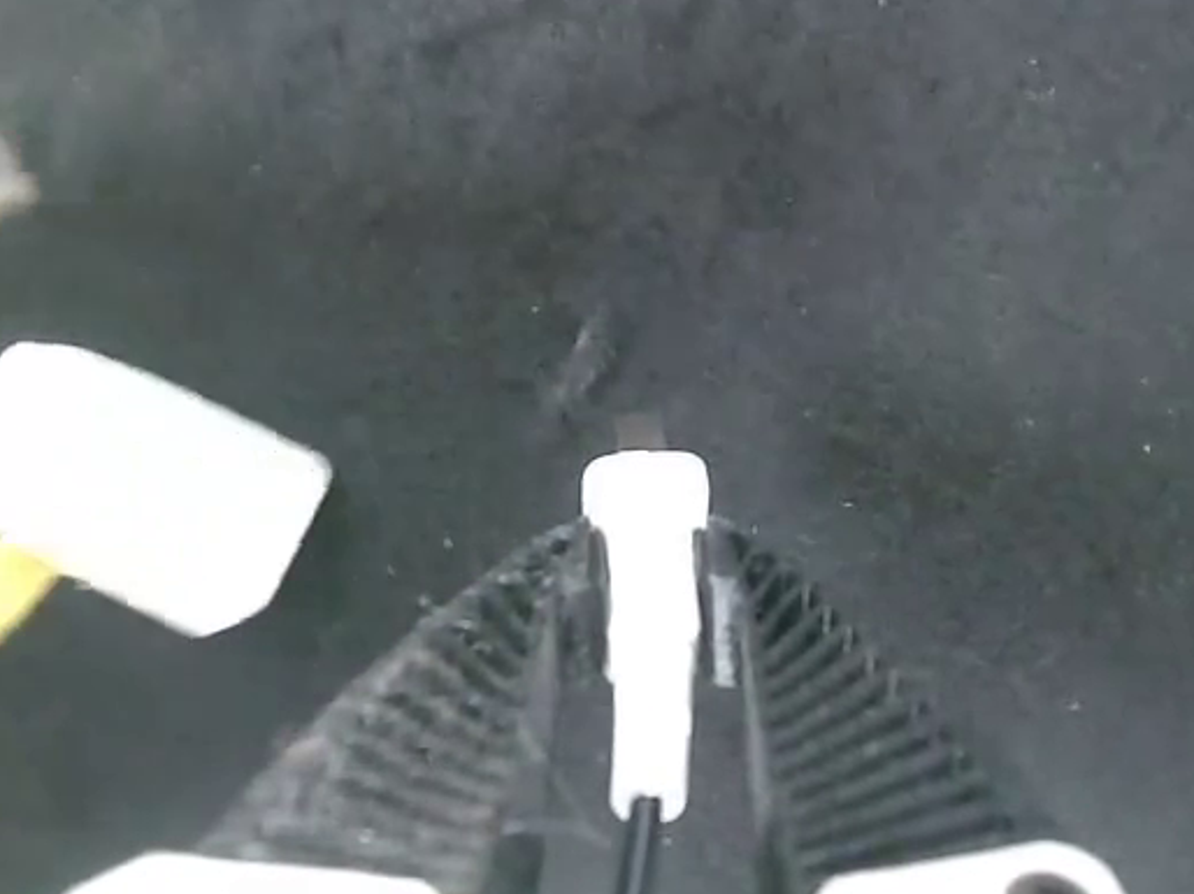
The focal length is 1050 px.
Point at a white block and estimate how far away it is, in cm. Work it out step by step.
Position in the image: (161, 500)
Endpoints: (81, 576), (172, 385)
Size in the image = √((172 - 81)² + (576 - 385)²) = 212 px
Real size ≈ 3.2 cm
Depth = focal length × real size / size in the image = 1050 × 3.2 / 212 = 15.8 cm
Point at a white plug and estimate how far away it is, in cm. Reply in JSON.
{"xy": [646, 500], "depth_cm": 13.1}
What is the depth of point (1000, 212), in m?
0.177
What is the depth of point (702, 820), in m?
0.188
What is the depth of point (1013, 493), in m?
0.182
